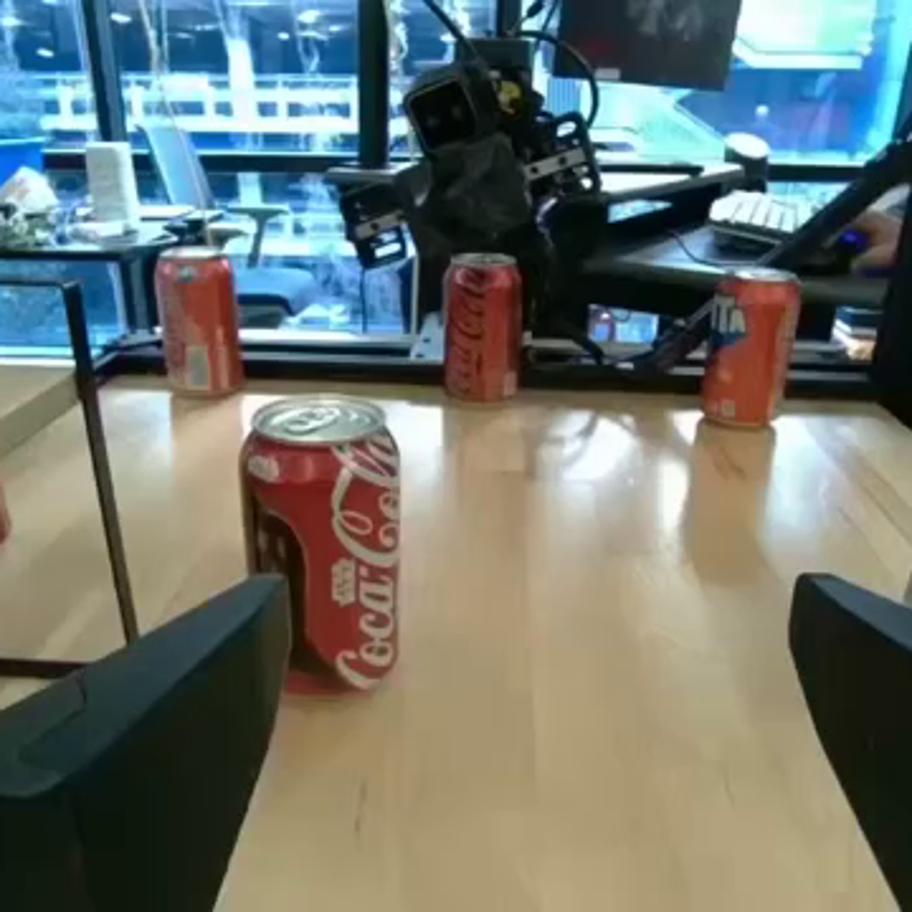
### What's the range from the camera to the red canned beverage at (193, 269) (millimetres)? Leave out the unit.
679

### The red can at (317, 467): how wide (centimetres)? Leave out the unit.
6.1

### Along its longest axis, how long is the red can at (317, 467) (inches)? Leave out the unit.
5.0

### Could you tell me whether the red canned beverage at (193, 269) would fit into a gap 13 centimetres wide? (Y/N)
Y

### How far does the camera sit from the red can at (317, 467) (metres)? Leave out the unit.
0.311

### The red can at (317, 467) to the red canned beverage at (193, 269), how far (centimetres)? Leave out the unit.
43.5

